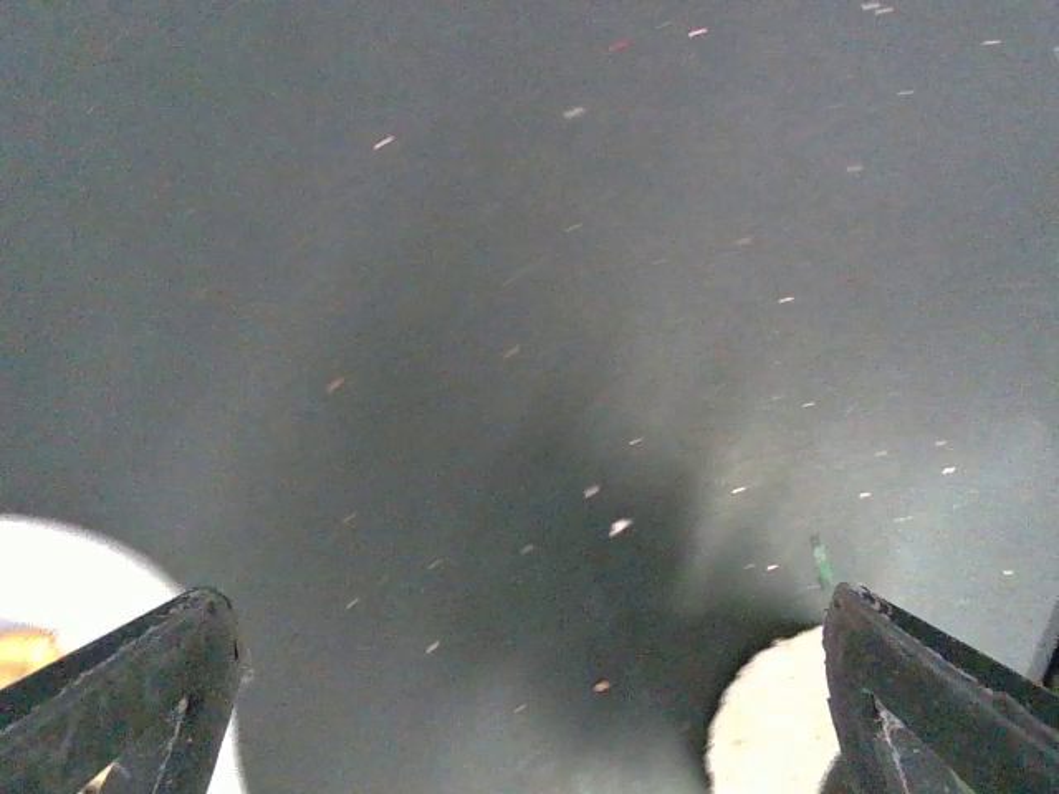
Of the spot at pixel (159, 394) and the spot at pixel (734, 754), the spot at pixel (159, 394) is lower.
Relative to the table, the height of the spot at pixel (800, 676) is 17 mm.
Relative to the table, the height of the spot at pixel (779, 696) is 21 mm.
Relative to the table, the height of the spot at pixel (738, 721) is 19 mm.
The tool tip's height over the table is 133 mm.
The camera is 224 mm above the table.
